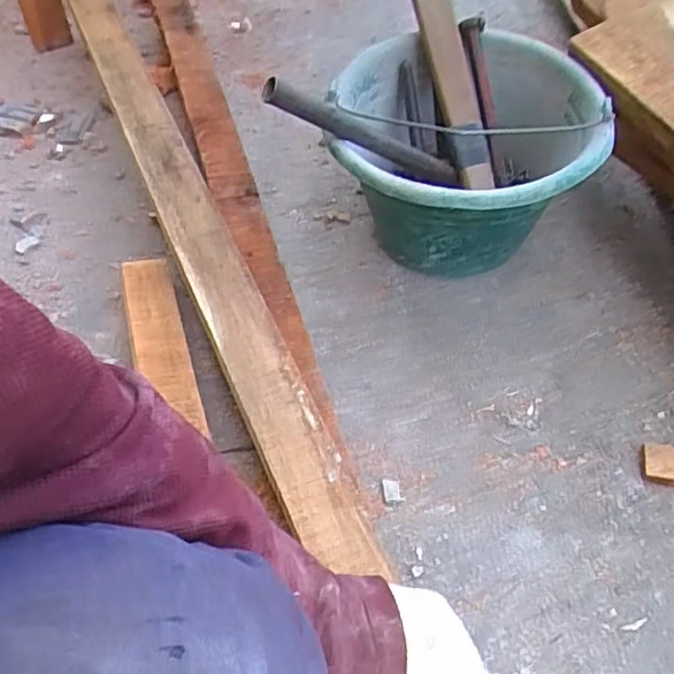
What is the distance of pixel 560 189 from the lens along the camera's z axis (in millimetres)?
559

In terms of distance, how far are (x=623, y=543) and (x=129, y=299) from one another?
1.644 feet

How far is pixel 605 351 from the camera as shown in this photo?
638 millimetres

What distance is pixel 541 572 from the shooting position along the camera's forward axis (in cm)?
51.8

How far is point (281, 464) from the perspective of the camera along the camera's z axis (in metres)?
0.50

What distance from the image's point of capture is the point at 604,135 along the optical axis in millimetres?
579

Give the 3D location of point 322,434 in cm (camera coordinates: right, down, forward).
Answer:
(-1.1, 7.7, 51.9)

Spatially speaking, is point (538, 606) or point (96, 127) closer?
point (538, 606)

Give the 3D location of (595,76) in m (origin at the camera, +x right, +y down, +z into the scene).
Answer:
(0.251, -0.254, 0.636)

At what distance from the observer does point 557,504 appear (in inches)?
21.71

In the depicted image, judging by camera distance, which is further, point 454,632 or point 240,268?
point 240,268

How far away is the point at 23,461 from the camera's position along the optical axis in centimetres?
22.6

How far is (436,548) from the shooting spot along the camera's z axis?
1.751ft

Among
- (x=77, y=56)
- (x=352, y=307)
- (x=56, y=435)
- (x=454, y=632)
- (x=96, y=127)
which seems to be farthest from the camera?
(x=77, y=56)

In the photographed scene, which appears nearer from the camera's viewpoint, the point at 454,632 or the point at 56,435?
the point at 56,435

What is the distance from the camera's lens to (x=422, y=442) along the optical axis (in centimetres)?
59.2

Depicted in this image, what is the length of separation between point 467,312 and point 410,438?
0.16 metres

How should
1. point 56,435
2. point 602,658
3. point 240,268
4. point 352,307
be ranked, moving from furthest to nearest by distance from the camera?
1. point 352,307
2. point 240,268
3. point 602,658
4. point 56,435

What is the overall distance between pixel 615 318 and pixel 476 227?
182mm

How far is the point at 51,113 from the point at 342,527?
2.471 feet

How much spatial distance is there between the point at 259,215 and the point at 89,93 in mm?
457

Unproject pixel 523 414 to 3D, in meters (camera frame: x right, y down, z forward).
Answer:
(0.173, 0.072, 0.605)

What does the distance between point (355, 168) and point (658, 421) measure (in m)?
0.36
